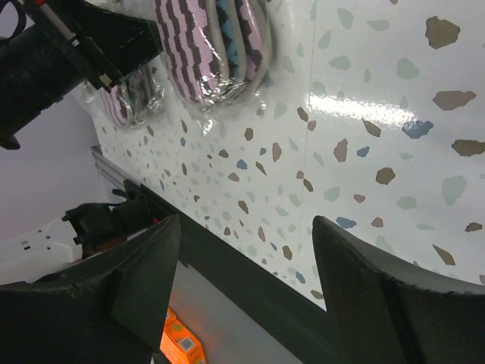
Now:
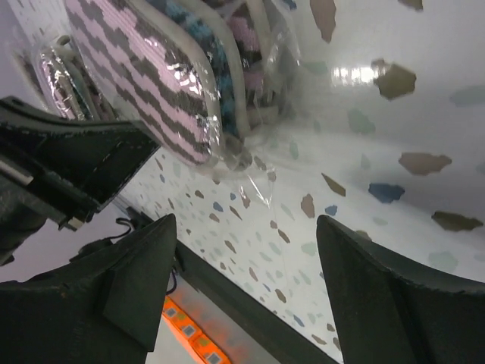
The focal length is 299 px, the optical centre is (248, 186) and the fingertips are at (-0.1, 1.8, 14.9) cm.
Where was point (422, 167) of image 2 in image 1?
[452, 103]
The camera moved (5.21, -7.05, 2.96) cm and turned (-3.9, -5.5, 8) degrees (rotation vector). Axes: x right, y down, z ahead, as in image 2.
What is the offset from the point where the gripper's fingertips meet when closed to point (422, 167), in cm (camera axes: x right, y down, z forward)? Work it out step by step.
Same point in image 1: (452, 103)
Lens distortion: small
Without the rotation = (452, 103) rotated by (3.9, 5.5, -8) degrees = (486, 41)
Shift in y = 41 - 167 = -126 px
Pixels from centre = 41 - 186 = -145 px
Depth = (focal length · move down - pixels from centre · move ahead) / shift = (299 · (-7.05) - (-145) · 2.96) / (-126) = (-2107.95 - (-429.2)) / (-126) = -1678.75 / (-126) = 13.3 cm
Right of the camera = (x - centre x) · depth / focal length = (422 - 248) · 13.3 / 299 = 7.7 cm
Down from the camera = (y - centre y) · depth / focal length = (167 - 186) · 13.3 / 299 = -0.8 cm
From the fingertips = (right, down, depth) - fingertips = (7.7, -0.8, 13.3) - (-0.1, 1.8, 14.9) = (7.8, -2.6, -1.6) cm
Between the fingers? no
